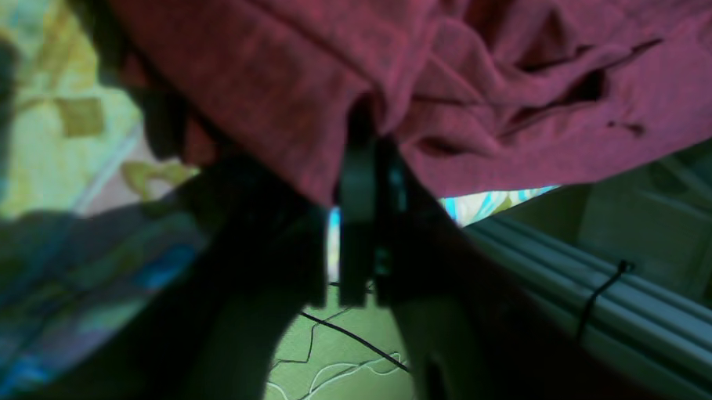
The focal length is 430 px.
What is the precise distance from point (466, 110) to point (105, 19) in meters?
0.099

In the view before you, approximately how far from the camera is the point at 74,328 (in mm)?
92

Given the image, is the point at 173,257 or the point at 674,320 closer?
the point at 173,257

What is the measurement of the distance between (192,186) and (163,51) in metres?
0.033

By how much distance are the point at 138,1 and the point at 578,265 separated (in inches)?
12.60

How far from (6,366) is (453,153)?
126mm

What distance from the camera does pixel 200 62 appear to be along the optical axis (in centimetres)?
7.7

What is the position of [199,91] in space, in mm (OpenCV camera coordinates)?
(-30, -21, 80)

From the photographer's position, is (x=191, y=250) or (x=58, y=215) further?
(x=191, y=250)

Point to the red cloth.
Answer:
[468,34]

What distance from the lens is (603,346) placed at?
27.6 cm

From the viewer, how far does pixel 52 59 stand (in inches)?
2.90

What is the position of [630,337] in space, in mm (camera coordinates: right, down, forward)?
(168, 84, 265)

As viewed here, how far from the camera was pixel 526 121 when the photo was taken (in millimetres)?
150

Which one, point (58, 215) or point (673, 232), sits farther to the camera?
point (673, 232)

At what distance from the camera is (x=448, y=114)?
127mm

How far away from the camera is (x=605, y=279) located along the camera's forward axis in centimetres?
29.6

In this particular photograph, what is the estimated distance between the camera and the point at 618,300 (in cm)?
28.2
